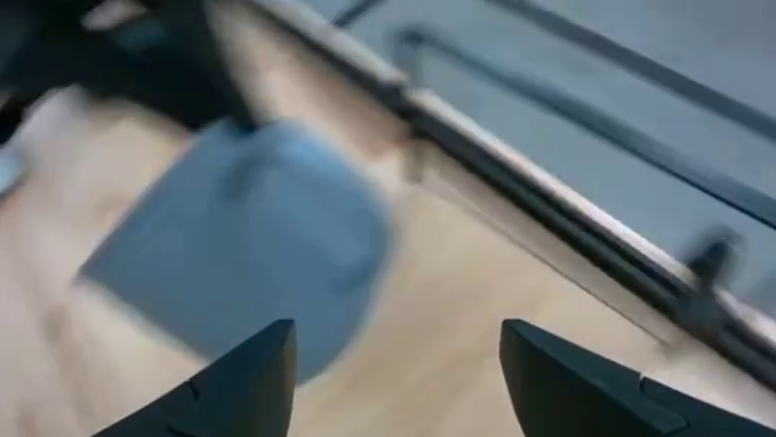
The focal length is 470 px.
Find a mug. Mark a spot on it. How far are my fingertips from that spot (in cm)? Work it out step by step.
Where the fingertips would meet: pixel (411, 338), depth ≈ 10.9 cm
Mug: pixel (249, 249), depth ≈ 15.3 cm
Ahead = object depth - fingertip depth = 15.3 - 10.9 = 4.4 cm
Right of the fingertips ≈ -4.8 cm
Down from the fingertips ≈ -2.1 cm
Total distance = √(ahead² + right² + down²) = √(4.4² + (-4.8)² + (-2.1)²) = 6.8 cm
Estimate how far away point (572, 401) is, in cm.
7.9
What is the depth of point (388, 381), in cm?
29.6
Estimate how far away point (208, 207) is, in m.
0.15
